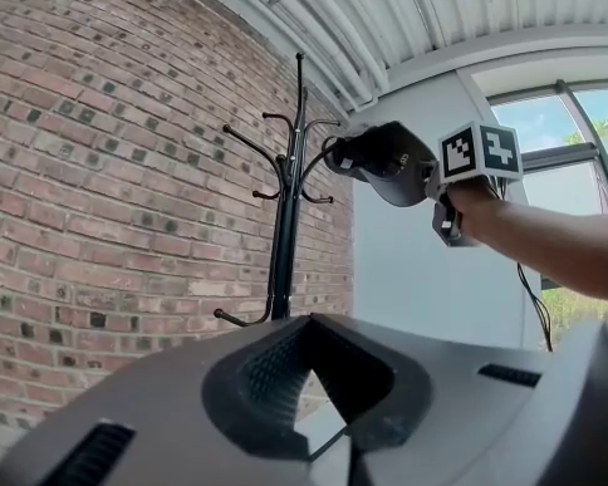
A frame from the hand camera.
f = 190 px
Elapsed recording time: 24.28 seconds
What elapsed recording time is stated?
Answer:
24.28 seconds
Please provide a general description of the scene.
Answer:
A black rack with curved hooks stands near a brick wall in a bright room with a window. A person's arm extends from the right, holding a device with black-and-white square markers near a dark item by the hooks. Part of a gripper fills the lower portion of the view.
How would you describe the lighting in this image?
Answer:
The scene is brightly lit, with daylight visible through the window.
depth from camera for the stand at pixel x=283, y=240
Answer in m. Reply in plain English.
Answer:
Seen from the camera, the stand at pixel x=283, y=240 lies at a depth of 0.445m.
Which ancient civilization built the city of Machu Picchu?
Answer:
Machu Picchu was built by the Inca civilization in the fifteenth century.
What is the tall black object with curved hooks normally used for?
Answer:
It is normally used for hanging coats, hats and similar items.
